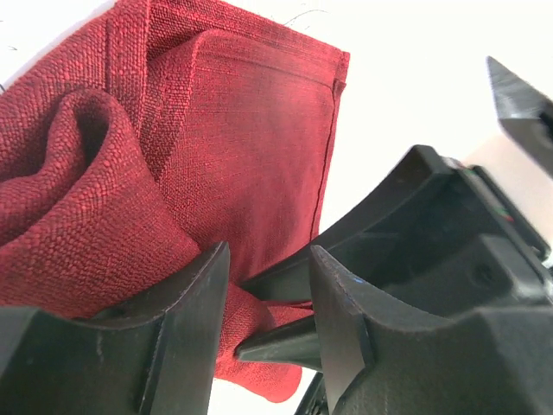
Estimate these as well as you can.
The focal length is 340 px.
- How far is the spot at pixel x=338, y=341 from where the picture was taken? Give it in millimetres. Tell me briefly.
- Around 84 mm.
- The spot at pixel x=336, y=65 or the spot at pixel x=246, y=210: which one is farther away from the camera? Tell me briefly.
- The spot at pixel x=336, y=65 is more distant.
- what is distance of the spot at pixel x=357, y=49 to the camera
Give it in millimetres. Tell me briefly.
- 278 mm, roughly.
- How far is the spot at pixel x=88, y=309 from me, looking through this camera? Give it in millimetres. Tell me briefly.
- That's 89 mm.
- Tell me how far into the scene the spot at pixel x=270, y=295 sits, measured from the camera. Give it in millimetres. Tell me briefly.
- Somewhere near 183 mm.
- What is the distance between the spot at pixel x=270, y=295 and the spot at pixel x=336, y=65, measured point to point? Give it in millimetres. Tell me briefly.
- approx 159 mm
